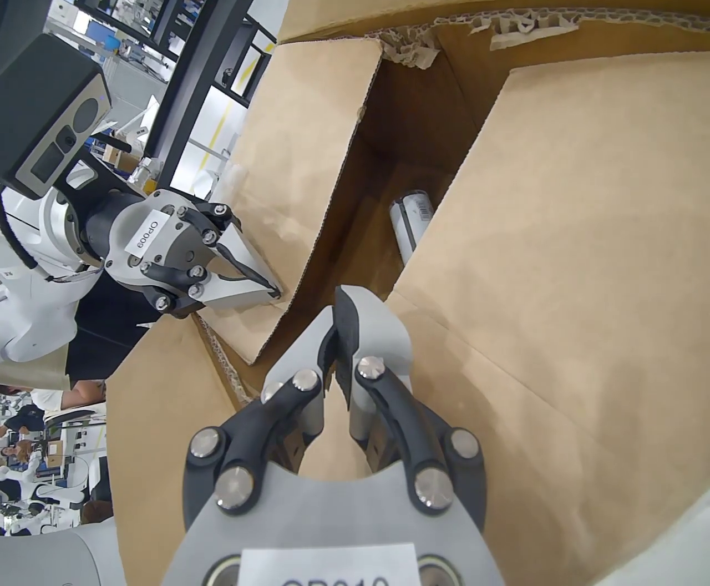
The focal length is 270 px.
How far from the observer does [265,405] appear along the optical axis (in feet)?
0.248

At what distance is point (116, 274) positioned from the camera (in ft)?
0.553

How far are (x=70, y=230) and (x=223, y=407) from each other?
174 millimetres

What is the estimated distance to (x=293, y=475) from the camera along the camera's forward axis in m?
0.060

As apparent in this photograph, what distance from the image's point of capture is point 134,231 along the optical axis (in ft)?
0.584

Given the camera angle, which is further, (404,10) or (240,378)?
(240,378)

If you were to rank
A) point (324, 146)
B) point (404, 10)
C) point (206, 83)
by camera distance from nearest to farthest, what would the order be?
point (404, 10) → point (324, 146) → point (206, 83)

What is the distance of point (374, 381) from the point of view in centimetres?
7.8

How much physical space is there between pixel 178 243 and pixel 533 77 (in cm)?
21.7

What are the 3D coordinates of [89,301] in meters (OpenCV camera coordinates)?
(-0.643, 0.019, 0.646)

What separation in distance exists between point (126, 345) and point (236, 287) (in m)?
0.805

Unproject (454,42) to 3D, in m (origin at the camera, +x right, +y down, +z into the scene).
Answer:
(0.052, -0.120, 0.118)

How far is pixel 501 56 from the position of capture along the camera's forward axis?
4.35 inches

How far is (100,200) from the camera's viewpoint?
0.188 meters

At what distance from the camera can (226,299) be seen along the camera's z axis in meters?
0.169

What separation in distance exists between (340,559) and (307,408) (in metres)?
0.035

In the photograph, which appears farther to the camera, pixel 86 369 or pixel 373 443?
pixel 86 369

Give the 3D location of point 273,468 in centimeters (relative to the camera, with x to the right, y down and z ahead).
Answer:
(-1.7, 4.0, 6.2)

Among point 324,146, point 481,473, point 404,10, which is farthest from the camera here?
point 324,146

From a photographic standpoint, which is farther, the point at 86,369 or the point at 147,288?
the point at 86,369

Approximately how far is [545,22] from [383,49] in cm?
8.6

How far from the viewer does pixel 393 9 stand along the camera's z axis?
4.71 inches

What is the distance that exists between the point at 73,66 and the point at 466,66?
19.9 centimetres
